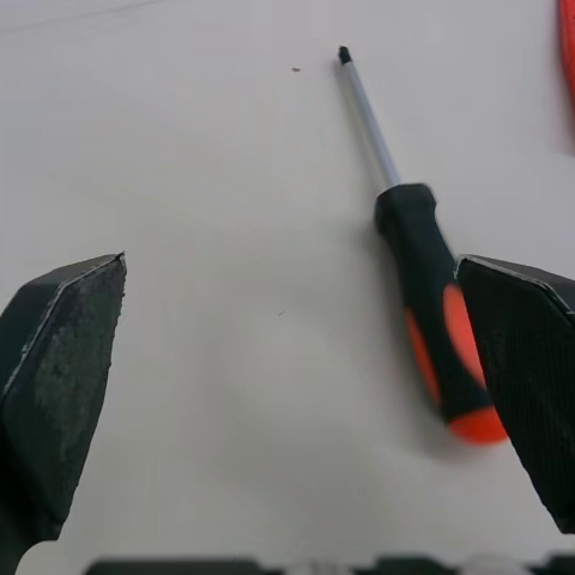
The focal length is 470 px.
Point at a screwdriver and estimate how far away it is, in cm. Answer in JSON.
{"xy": [443, 380], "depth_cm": 14.8}
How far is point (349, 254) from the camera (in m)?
0.187
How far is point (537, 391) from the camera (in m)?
0.071
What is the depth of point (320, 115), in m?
0.229
